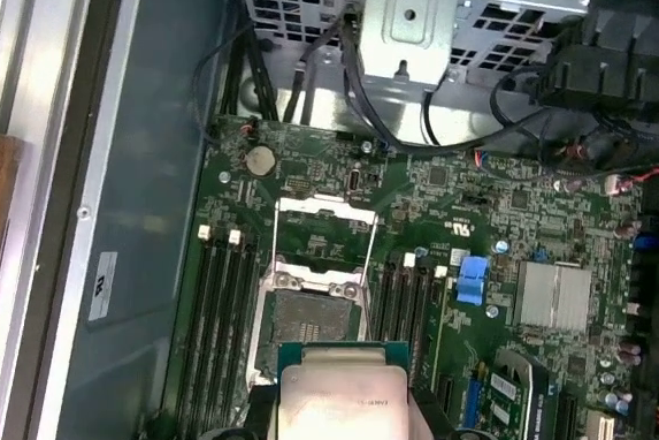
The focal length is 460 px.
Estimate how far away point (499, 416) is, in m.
0.26
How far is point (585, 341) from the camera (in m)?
0.30
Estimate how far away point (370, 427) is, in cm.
14.8
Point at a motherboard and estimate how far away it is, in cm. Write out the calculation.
Position in the image: (330, 237)
Edges: (182, 279), (625, 307)
Apparent size = sqrt((625 - 182)^2 + (307 - 279)^2) = 444 px
True size ≈ 30.1 cm
Distance = focal length * true size / apparent size = 460 * 30.1 / 444 = 31.2 cm
